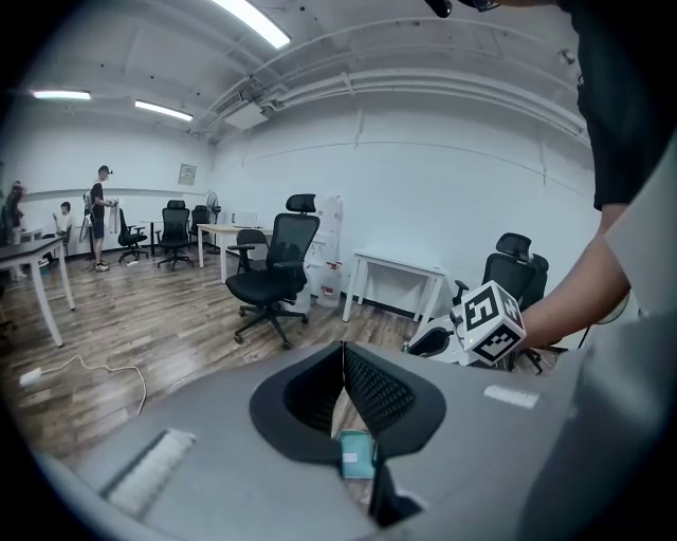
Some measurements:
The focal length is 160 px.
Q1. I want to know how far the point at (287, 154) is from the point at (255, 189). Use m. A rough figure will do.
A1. 0.9 m

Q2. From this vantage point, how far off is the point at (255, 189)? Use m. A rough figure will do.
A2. 2.6 m

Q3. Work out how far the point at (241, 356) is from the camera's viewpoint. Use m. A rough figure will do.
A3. 0.9 m

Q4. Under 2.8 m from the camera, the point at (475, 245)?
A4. yes

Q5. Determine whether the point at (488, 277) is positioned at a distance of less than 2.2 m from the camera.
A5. yes

